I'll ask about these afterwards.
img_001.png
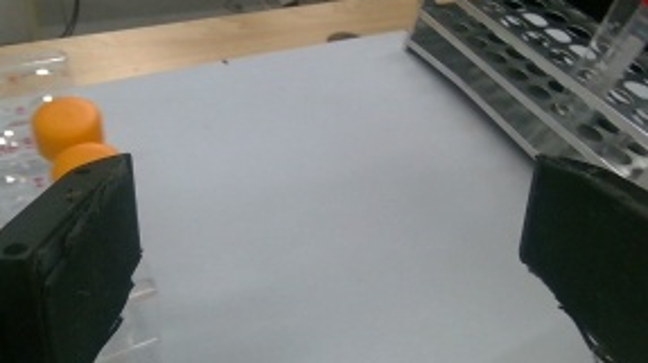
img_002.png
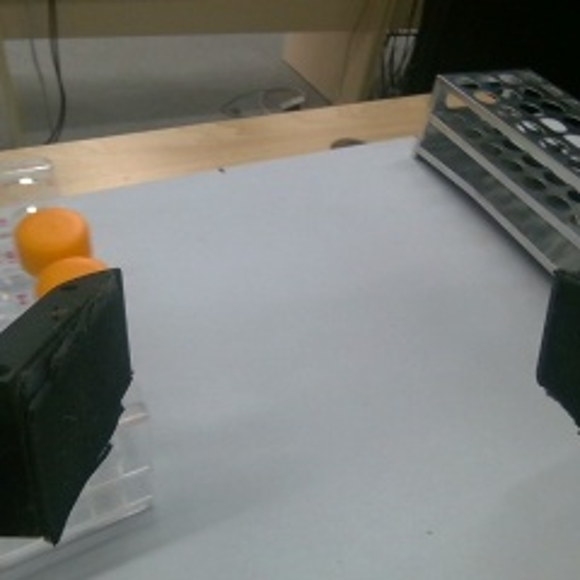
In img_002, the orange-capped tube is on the left.
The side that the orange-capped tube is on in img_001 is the left.
